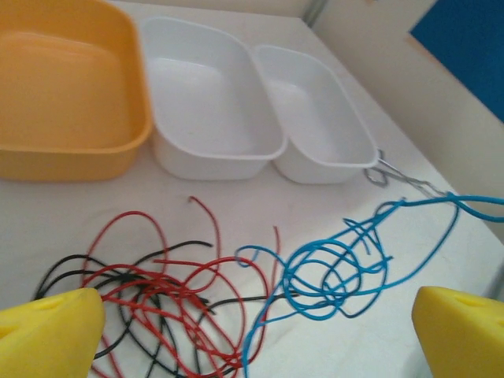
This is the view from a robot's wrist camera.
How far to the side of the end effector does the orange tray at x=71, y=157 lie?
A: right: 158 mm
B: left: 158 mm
B
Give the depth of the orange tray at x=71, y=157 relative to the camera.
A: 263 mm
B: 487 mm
A
